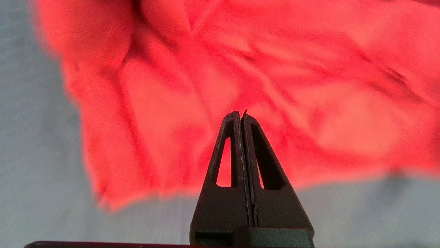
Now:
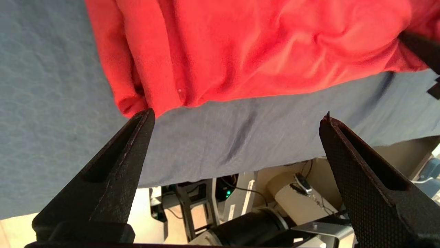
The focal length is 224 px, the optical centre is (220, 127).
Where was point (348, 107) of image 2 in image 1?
[350, 198]
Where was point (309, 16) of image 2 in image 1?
[270, 120]
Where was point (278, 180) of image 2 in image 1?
out of view
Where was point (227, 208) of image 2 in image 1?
out of view
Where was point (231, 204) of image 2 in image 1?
out of view
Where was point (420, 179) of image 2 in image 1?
out of view
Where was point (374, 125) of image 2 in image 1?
[399, 220]
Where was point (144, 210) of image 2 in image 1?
out of view
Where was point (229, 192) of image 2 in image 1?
out of view
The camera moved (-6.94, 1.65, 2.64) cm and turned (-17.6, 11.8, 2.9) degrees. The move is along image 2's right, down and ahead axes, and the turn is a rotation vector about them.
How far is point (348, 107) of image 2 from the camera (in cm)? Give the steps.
In image 1: (350, 198)
Lens distortion: small
With the camera's turn undone = (350, 198) rotated by (17.6, -11.8, -2.9) degrees = (291, 119)
Shift in x = 291 - 348 = -57 px
Pixels from centre = 291 - 220 = 71 px
Depth = (focal length * move right - pixels from centre * move ahead) / shift = (224 * (-6.94) - 71 * 2.64) / (-57) = (-1554.56 - 187.44) / (-57) = -1742 / (-57) = 30.6 cm
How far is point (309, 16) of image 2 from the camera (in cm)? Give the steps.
In image 1: (270, 120)
Lens distortion: small
With the camera's turn undone = (270, 120) rotated by (17.6, -11.8, -2.9) degrees = (222, 48)
Shift in x = 222 - 309 = -87 px
Pixels from centre = 222 - 220 = 2 px
Depth = (focal length * move right - pixels from centre * move ahead) / shift = (224 * (-6.94) - 2 * 2.64) / (-87) = (-1554.56 - 5.28) / (-87) = -1559.84 / (-87) = 17.9 cm
